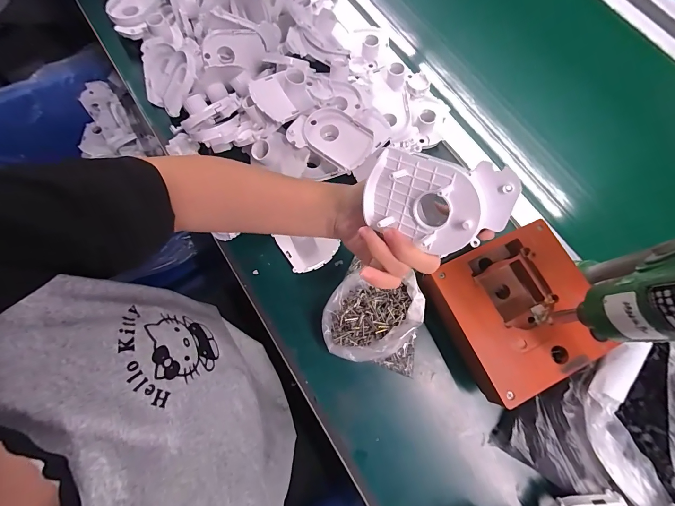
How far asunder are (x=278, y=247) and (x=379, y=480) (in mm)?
288

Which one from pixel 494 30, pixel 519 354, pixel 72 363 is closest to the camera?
pixel 72 363

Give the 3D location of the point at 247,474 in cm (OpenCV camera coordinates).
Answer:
(-7.3, 18.2, 27.8)

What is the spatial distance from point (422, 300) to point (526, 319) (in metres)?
0.111

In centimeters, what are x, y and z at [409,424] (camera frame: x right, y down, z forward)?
(8.4, 19.6, 37.5)

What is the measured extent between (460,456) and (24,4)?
139.8 centimetres

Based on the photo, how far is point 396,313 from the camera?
1.232ft

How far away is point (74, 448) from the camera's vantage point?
213 mm

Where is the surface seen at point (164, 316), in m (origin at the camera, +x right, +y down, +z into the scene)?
(-0.152, 0.055, 0.296)

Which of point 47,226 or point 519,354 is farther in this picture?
point 519,354

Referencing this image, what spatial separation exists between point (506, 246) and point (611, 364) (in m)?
0.154

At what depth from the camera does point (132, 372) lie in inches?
9.88

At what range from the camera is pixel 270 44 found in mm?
476

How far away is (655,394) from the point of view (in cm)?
35.1

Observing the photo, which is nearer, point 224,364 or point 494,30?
point 224,364

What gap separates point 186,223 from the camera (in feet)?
1.102

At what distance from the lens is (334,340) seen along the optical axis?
1.199 feet

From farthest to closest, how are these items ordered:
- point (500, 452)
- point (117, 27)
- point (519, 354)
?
point (117, 27), point (500, 452), point (519, 354)

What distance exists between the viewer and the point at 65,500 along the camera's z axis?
0.180m

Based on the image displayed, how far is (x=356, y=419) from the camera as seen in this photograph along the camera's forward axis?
37.8 centimetres

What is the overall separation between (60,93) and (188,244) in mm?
409

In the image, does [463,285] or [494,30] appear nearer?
[463,285]

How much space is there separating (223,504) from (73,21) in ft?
4.045
